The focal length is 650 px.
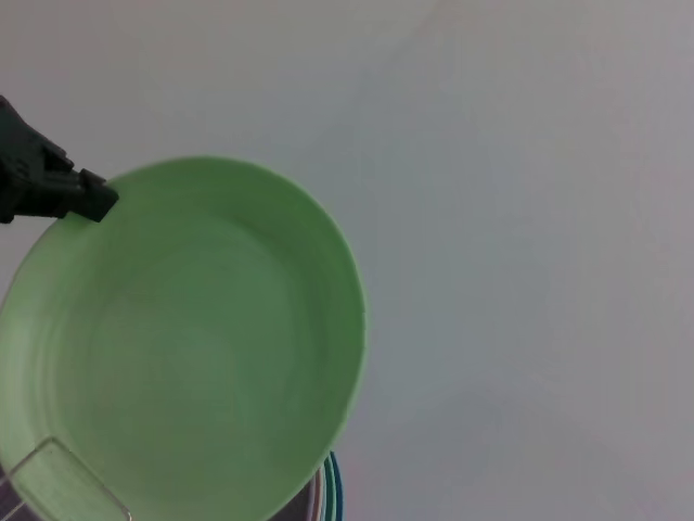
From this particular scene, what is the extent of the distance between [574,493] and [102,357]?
1.223 ft

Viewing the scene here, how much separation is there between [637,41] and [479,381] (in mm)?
404

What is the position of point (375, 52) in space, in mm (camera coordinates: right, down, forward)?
(24, -233, 734)

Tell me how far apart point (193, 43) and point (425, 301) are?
1.314 feet

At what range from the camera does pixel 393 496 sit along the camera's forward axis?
21.34 inches

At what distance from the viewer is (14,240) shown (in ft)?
2.15

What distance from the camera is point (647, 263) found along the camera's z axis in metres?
0.60

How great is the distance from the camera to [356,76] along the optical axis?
0.72m

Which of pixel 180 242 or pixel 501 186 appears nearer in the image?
pixel 180 242

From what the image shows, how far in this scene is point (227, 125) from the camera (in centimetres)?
71.1

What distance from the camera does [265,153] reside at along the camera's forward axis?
0.70m

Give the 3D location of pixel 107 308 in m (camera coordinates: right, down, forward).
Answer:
(-0.148, 0.028, 0.397)

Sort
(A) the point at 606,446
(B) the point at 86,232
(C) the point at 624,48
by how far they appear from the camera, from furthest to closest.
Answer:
1. (C) the point at 624,48
2. (A) the point at 606,446
3. (B) the point at 86,232

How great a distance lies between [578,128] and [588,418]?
0.29 metres

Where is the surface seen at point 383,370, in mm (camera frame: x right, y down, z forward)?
(26, 97, 589)

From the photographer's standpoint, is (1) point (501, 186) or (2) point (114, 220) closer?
(2) point (114, 220)

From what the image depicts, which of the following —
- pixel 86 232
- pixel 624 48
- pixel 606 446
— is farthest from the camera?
pixel 624 48

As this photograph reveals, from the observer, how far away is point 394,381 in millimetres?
584

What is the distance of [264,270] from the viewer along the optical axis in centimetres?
40.1

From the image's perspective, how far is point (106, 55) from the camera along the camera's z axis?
29.39 inches

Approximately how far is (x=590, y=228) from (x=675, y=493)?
238 millimetres

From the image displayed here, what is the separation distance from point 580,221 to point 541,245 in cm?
4.5
